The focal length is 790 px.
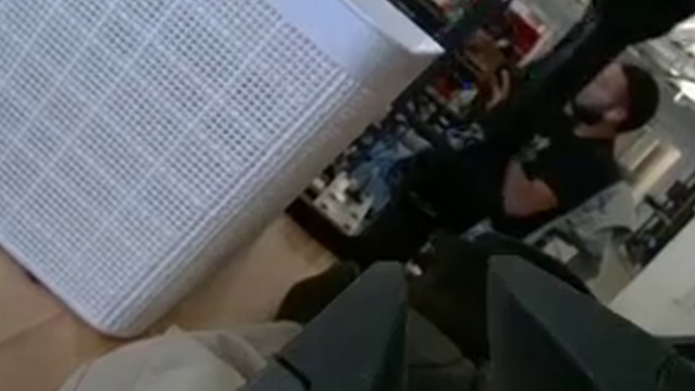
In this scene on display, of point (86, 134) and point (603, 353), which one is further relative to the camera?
point (86, 134)

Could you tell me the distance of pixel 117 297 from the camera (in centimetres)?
42.5

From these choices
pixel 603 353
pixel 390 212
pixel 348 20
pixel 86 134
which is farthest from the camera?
pixel 390 212

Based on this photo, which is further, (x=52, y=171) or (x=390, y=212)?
(x=390, y=212)

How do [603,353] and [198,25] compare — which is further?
[198,25]

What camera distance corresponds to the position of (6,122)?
41.1 centimetres

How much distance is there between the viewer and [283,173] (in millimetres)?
389

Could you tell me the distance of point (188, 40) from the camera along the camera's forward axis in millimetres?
373

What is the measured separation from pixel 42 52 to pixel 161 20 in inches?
2.73

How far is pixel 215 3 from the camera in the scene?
36.4 cm

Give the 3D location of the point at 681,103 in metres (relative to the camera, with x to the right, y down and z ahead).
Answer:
(2.042, -0.566, 4.726)

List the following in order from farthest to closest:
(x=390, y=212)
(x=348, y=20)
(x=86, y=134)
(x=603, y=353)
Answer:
(x=390, y=212) → (x=86, y=134) → (x=348, y=20) → (x=603, y=353)

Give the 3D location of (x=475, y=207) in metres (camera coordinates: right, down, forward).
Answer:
(0.121, 0.011, 0.742)

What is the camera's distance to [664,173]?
4600 mm

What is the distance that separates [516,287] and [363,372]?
1.12 inches

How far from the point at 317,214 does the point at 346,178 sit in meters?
0.07

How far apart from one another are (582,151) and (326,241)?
2.06m

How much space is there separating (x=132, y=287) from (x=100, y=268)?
2.0 cm

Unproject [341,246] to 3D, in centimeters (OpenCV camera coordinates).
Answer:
(-0.6, 5.1, 80.3)

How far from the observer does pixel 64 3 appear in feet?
1.27

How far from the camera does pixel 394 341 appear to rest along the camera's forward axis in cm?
8.0

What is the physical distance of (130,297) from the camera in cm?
42.3

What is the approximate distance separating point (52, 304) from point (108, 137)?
98 mm
